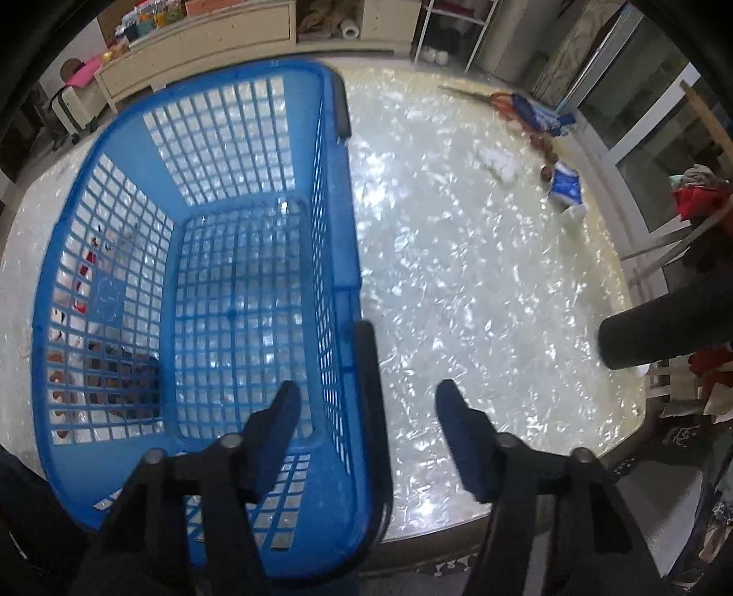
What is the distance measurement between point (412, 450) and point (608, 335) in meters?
0.274

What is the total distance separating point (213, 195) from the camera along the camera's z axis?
0.720ft

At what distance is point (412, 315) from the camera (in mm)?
236

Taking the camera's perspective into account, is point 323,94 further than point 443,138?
No

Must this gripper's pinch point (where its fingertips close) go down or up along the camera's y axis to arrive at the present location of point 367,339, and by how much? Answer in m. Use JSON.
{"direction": "up", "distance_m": 0.028}

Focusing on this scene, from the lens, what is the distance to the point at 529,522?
43mm

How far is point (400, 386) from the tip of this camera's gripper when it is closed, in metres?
0.097

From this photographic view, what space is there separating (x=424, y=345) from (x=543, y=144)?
1.218 ft

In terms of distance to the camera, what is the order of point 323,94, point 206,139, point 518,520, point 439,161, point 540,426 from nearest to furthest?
point 518,520 < point 323,94 < point 206,139 < point 540,426 < point 439,161

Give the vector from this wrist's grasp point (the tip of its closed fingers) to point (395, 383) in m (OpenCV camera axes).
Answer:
(0.020, 0.020, 0.091)

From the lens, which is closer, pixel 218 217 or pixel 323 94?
pixel 323 94

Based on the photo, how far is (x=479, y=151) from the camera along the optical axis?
292 millimetres

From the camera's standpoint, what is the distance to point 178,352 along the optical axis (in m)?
0.196

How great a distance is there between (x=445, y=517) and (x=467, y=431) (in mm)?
185

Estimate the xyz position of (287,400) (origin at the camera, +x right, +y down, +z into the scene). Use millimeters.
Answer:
(-30, 33, 98)

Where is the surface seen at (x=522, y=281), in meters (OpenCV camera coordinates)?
(0.159, -0.032, 0.259)

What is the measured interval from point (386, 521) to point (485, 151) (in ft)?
1.238

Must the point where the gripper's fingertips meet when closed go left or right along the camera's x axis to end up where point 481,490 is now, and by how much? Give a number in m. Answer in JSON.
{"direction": "right", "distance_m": 0.030}

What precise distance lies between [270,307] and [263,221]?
0.084 metres

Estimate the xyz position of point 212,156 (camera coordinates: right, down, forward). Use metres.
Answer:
(-0.129, -0.129, 0.180)

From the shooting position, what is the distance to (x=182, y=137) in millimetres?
152

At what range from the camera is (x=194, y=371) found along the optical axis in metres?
0.194

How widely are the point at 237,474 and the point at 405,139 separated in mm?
347

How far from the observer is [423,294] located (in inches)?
9.50

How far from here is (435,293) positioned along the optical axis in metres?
0.243

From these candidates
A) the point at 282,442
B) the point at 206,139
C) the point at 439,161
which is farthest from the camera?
the point at 439,161

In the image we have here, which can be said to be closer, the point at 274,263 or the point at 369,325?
the point at 369,325
